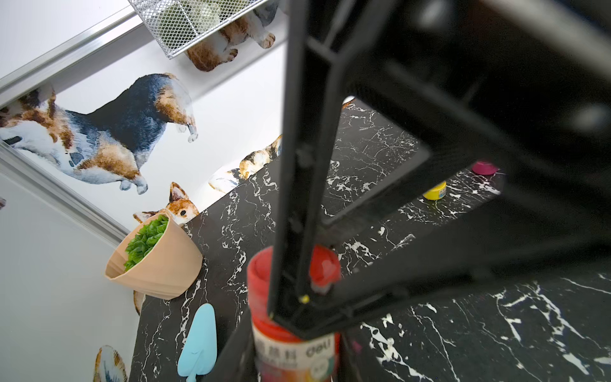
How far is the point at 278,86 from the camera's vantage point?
0.628 m

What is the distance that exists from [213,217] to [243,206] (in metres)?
0.098

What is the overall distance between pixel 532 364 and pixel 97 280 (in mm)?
701

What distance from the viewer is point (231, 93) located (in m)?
0.585

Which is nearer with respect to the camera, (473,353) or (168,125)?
(473,353)

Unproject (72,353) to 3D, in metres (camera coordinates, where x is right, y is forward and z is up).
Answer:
(-0.379, 0.357, -0.262)

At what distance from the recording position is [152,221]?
0.413 meters

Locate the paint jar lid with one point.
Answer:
[325,269]

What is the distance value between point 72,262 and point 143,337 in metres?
0.210

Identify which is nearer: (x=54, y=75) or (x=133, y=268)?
(x=133, y=268)

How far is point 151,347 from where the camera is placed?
382 millimetres

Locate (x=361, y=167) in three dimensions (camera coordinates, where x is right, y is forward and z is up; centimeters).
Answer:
(13.7, 46.8, 3.8)

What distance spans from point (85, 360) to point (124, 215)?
31.2 centimetres

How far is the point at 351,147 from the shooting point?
535 millimetres

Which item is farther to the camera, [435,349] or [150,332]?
[150,332]

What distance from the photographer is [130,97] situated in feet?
1.625

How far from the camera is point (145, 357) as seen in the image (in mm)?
374

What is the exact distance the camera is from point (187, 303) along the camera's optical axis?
1.362 ft
